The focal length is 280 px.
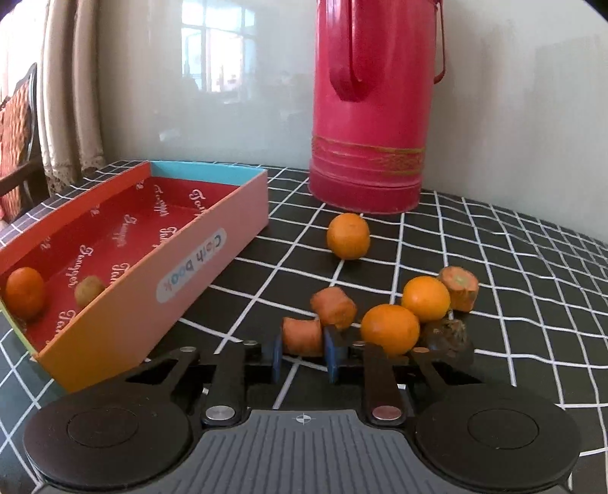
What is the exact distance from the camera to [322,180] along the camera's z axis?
323 millimetres

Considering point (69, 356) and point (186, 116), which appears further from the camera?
point (186, 116)

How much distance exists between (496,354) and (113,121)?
828 millimetres

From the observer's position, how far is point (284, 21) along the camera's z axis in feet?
1.09

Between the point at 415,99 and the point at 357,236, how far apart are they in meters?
0.17

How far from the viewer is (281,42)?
13.95 inches

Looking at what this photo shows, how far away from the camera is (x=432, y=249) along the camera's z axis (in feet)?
0.83

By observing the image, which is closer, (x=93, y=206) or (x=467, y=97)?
(x=93, y=206)

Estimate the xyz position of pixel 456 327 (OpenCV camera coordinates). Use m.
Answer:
(0.090, 0.038, 0.144)

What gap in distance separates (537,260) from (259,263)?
0.988ft

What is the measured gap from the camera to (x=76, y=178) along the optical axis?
0.51m

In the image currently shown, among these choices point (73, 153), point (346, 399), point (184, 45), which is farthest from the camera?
point (73, 153)

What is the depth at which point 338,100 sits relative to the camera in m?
0.26

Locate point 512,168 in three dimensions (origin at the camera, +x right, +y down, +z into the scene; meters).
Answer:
(0.327, -0.144, 0.333)

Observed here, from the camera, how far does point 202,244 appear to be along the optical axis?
18.4 cm

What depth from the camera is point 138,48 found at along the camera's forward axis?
414 mm

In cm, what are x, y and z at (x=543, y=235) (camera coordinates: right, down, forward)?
(34.1, -3.6, 28.9)

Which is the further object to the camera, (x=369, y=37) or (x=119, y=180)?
(x=119, y=180)

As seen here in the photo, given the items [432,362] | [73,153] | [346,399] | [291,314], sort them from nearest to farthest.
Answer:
[432,362] → [346,399] → [291,314] → [73,153]

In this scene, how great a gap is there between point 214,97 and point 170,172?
0.811 feet

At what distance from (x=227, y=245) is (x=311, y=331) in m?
0.11

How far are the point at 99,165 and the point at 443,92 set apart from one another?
738 mm

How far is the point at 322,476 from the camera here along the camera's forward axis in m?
0.04
